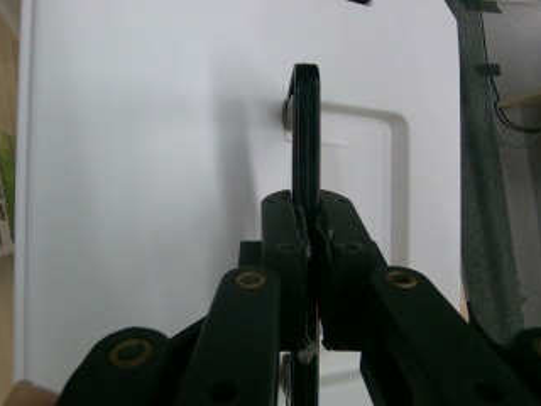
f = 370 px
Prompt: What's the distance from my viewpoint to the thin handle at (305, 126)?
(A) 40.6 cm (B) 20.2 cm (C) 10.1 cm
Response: C

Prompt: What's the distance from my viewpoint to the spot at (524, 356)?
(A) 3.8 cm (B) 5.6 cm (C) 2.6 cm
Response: B

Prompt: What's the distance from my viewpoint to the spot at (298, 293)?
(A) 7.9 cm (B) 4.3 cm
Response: A

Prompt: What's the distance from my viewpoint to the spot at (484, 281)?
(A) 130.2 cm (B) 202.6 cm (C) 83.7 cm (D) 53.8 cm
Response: A

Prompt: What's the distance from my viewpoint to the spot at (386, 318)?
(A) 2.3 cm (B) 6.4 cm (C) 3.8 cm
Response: B

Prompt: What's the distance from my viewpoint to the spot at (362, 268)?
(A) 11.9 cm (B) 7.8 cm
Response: B

